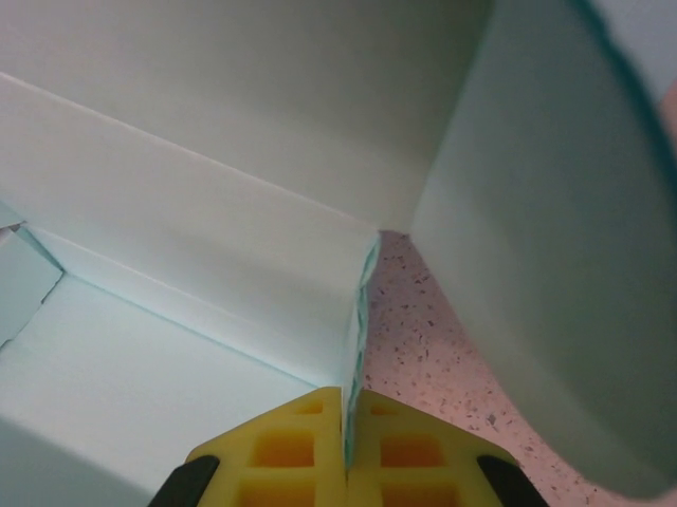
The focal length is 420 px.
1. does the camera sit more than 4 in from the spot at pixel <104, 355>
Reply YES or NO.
YES
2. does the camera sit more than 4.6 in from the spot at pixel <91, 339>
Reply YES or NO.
YES
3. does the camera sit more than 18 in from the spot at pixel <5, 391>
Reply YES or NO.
NO
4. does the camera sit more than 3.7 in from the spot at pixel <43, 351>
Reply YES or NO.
YES
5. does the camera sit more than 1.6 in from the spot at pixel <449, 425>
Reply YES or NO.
YES
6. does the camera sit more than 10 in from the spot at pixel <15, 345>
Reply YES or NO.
NO
